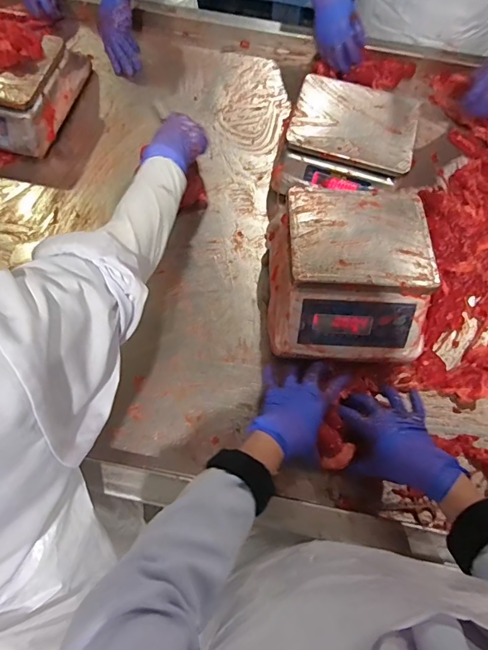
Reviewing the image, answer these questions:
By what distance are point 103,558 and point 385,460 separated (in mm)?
378

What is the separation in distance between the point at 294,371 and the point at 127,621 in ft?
1.249

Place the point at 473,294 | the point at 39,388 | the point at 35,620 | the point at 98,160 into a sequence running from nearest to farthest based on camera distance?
the point at 39,388, the point at 35,620, the point at 473,294, the point at 98,160

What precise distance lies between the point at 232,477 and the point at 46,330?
23.6cm

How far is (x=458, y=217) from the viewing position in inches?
31.99

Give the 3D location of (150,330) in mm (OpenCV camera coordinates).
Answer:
(-152, 10, 706)

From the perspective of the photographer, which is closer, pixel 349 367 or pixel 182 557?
pixel 182 557

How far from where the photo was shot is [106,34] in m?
0.903

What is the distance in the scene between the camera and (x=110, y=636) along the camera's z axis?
29.2 centimetres

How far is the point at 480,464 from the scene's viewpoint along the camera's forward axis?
2.074 feet

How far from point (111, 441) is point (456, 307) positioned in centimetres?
60.0

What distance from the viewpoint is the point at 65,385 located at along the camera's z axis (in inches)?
14.88

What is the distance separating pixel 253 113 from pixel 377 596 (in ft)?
3.000

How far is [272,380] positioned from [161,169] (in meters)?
0.331

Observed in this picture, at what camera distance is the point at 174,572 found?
369 mm

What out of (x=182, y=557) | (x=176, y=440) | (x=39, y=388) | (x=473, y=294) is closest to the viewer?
(x=39, y=388)

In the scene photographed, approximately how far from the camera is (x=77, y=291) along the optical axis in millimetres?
393

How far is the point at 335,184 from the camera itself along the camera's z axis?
781 mm

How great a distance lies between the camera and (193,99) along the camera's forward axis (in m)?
0.930

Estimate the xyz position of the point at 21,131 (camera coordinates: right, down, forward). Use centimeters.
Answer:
(-41.0, -35.6, 79.9)

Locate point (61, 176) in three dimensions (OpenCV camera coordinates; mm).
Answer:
(-350, -285, 834)

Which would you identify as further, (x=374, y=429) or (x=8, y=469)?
(x=374, y=429)

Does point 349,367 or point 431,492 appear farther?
point 349,367
